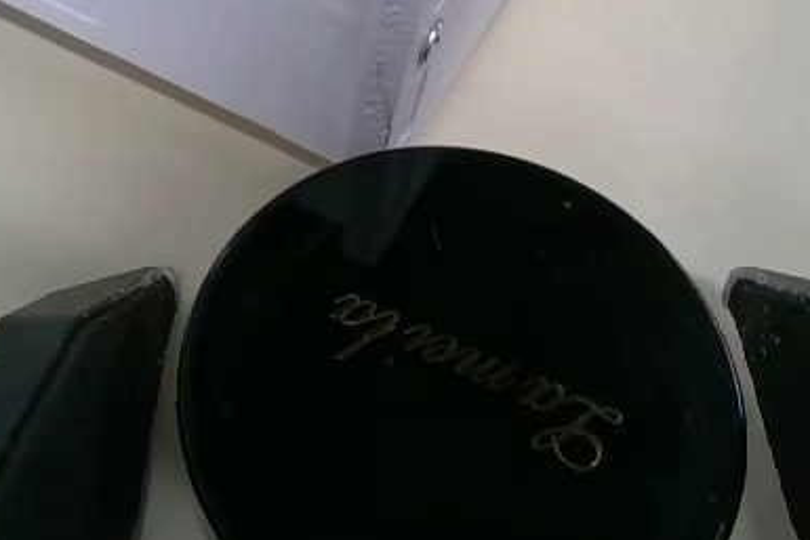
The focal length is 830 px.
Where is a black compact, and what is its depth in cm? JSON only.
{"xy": [463, 417], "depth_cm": 7.4}
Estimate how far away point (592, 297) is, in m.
0.08
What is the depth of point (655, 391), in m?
0.08
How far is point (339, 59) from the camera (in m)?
0.09
